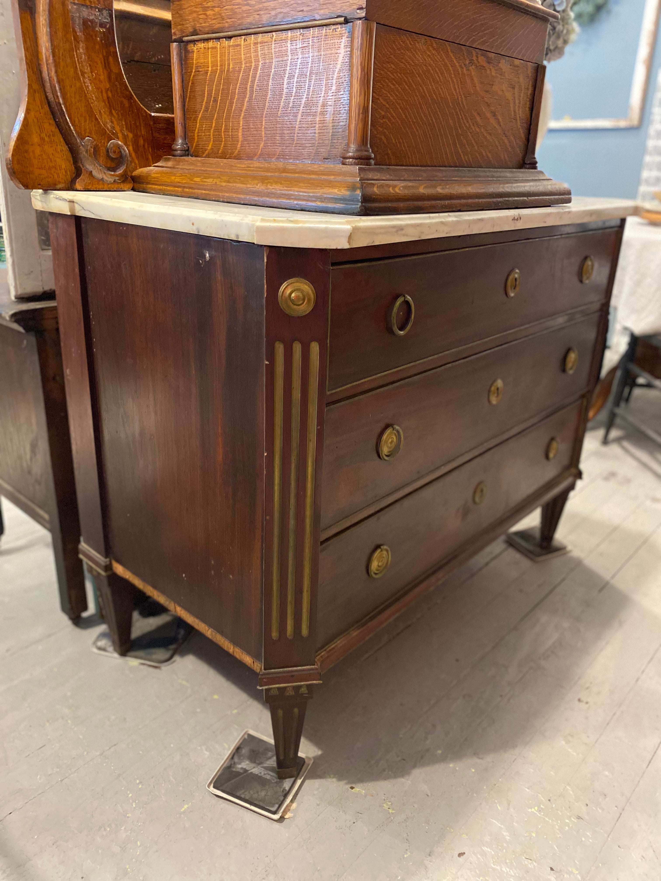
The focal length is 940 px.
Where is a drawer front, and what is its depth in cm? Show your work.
Pixel: (455, 298)
Edge pixels: (331, 335), (611, 255)
Apparent size = sqrt((611 - 331)^2 + (335 - 255)^2) = 291 px
True size ≈ 56.7 cm
Distance = focal length * true size / apparent size = 940 * 56.7 / 291 = 183.2 cm
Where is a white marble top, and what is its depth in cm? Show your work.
Pixel: (314, 220)
Edge pixels: (36, 207), (635, 211)
Apparent size = sqrt((635 - 36)^2 + (211 - 207)^2) = 599 px
True size ≈ 100.2 cm
Distance = focal length * true size / apparent size = 940 * 100.2 / 599 = 157.2 cm
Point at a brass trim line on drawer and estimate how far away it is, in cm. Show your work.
Pixel: (276, 480)
Edge pixels: (273, 639), (279, 343)
Apparent size = sqrt((279 - 273)^2 + (639 - 343)^2) = 296 px
True size ≈ 49.0 cm
Distance = focal length * true size / apparent size = 940 * 49.0 / 296 = 155.6 cm
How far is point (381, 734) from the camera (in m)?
2.030
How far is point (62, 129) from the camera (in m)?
1.763
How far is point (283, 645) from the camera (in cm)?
172.7
